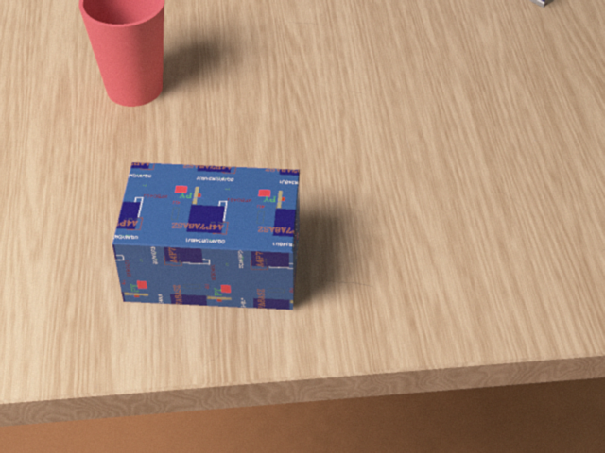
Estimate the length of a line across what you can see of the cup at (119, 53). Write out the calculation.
True size: about 5.3 cm
Endpoints: (94, 53), (163, 53)
Size in the image = 163 - 94 = 69 px
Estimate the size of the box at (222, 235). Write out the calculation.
True size: about 11.9 cm
Endpoints: (115, 231), (298, 239)
Size in the image = sqrt((298 - 115)^2 + (239 - 231)^2) = 183 px
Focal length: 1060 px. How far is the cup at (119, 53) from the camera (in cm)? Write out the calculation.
Depth = focal length * true size / size in the image = 1060 * 5.3 / 69 = 81.4 cm
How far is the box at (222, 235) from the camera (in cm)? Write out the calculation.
Depth = focal length * true size / size in the image = 1060 * 11.9 / 183 = 68.9 cm
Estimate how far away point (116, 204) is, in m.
0.785
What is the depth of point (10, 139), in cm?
83.2
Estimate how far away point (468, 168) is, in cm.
81.3
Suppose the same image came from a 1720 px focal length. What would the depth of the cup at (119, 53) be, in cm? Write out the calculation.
Depth = focal length * true size / size in the image = 1720 * 5.3 / 69 = 132.1 cm
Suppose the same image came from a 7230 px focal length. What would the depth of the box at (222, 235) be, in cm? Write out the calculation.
Depth = focal length * true size / size in the image = 7230 * 11.9 / 183 = 470.1 cm
